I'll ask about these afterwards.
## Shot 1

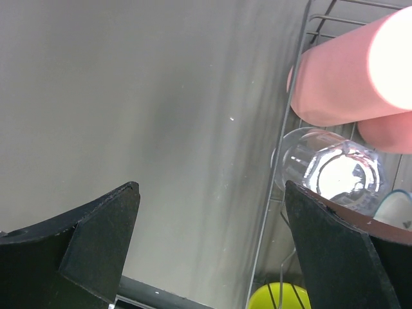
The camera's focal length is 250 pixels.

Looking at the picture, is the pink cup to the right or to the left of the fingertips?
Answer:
Right.
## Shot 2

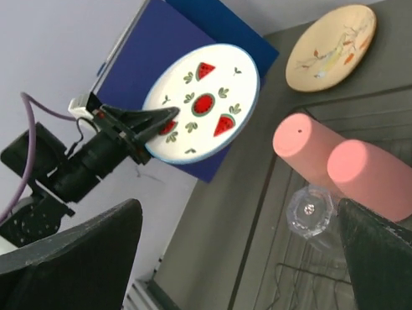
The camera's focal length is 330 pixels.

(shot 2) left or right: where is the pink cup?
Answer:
Right.
